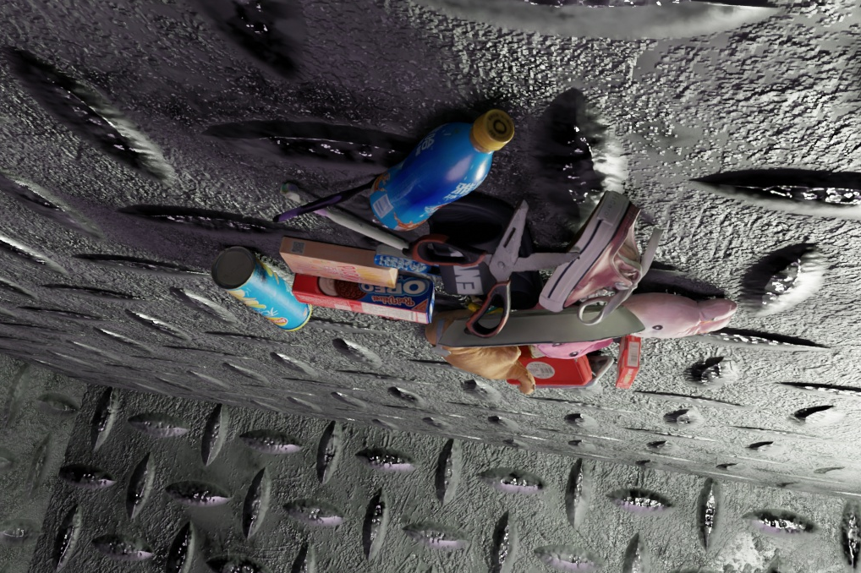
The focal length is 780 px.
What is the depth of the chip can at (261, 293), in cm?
123.2
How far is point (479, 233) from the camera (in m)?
0.890
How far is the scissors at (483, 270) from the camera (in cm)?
84.3
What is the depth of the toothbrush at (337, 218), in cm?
94.8
